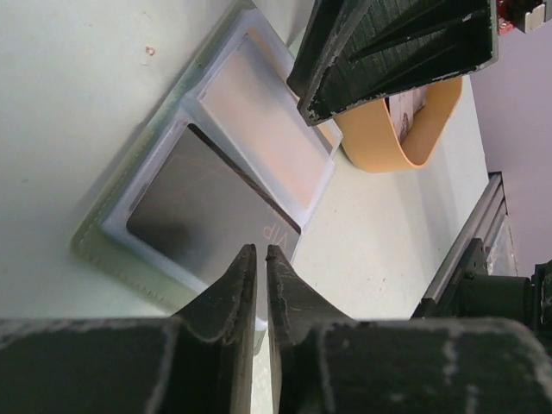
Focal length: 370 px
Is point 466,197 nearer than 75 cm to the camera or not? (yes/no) Yes
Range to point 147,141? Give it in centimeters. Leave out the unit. 14.9
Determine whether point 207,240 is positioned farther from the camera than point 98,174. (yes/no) Yes
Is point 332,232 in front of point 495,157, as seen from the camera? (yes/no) Yes
